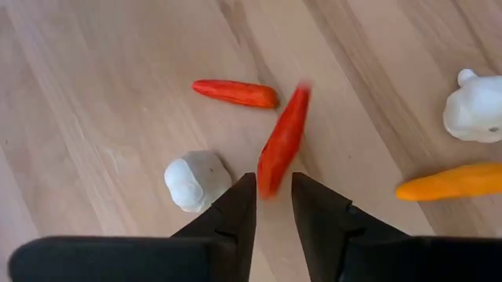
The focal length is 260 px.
The off-center distance of the white bulb from the gripper centerline is 4cm to the left.
The distance separating the red stick from the fingertips is 4cm.
In the gripper's forward direction, the gap from the tips to the white bulb measures 2cm.
